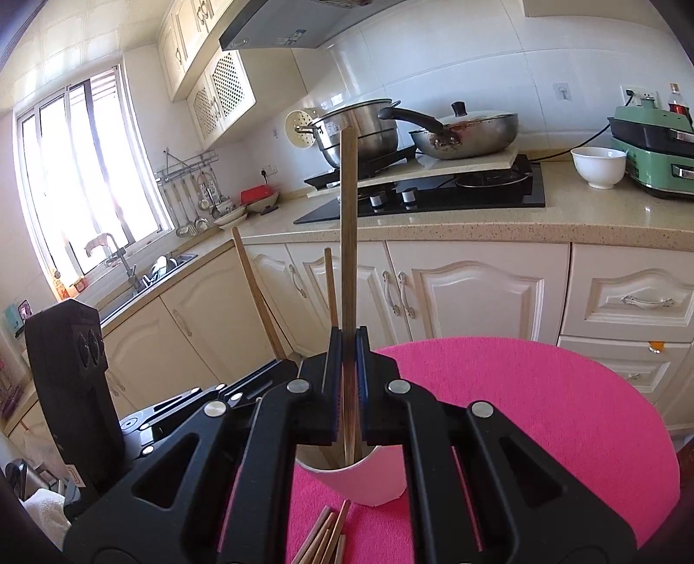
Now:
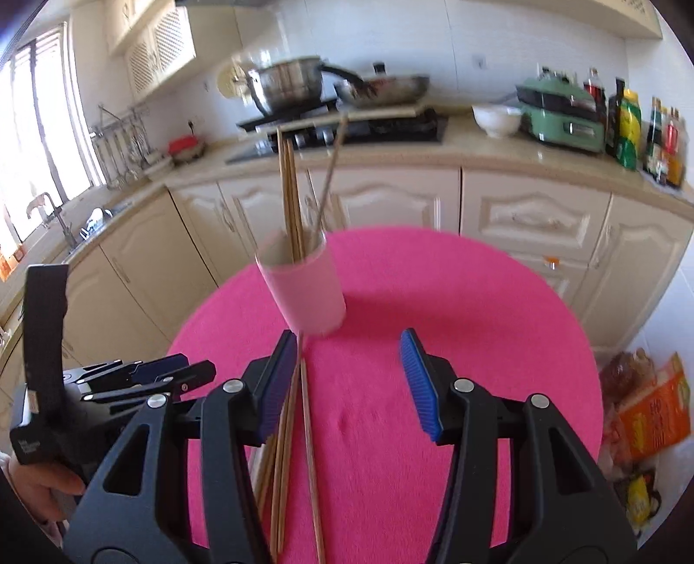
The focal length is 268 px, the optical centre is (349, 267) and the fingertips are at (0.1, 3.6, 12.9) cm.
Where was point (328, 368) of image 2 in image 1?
[372, 548]
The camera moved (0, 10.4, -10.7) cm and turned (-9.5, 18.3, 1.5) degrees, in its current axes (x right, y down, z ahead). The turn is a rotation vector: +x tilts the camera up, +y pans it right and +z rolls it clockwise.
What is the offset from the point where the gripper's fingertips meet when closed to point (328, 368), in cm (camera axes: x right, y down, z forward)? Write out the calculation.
In image 1: (372, 548)
Lens distortion: too large to triangulate
Depth ≈ 27.0 cm
Right of the camera ≈ -2.2 cm
Down from the camera ≈ 10.8 cm
From the fingertips = (right, down, depth) - fingertips = (-2.2, 10.8, 27.0) - (0.1, 3.6, 12.9) = (-2.3, 7.2, 14.1) cm
If I closed now, would that point be between the fingertips? no
